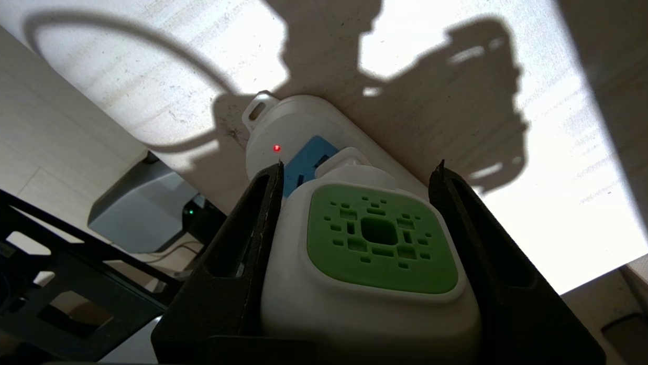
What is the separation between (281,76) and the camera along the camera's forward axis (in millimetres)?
156

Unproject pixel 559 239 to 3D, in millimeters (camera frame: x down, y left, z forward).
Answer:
(36, -150, 212)

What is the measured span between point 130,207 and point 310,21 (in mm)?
679

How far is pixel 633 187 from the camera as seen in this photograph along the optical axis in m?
0.20

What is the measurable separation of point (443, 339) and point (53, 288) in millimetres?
351

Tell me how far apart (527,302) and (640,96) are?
6.47 inches

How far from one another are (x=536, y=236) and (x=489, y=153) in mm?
73

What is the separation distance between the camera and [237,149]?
18.0 cm

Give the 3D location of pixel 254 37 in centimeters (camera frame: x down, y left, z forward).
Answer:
(-6.1, 2.9, 14.6)

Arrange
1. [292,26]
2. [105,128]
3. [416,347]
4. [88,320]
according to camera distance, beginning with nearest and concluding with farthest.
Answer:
[416,347], [292,26], [88,320], [105,128]

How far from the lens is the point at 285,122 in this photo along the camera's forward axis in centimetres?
14.4

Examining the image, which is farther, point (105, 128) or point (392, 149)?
point (105, 128)

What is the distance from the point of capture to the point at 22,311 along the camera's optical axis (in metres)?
0.31

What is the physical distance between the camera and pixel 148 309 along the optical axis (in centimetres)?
30.7

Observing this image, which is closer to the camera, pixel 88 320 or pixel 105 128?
pixel 88 320

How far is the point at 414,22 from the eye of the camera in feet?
0.48

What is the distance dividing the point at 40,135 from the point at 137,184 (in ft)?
1.52

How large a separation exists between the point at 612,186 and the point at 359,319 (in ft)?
0.68

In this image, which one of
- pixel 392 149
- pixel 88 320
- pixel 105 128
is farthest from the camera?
pixel 105 128

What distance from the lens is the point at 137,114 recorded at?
0.525 feet

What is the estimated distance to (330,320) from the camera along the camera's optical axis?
6.5cm

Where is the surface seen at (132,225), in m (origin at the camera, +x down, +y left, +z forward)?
(0.092, 0.406, 0.724)

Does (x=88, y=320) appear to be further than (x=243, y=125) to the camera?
Yes
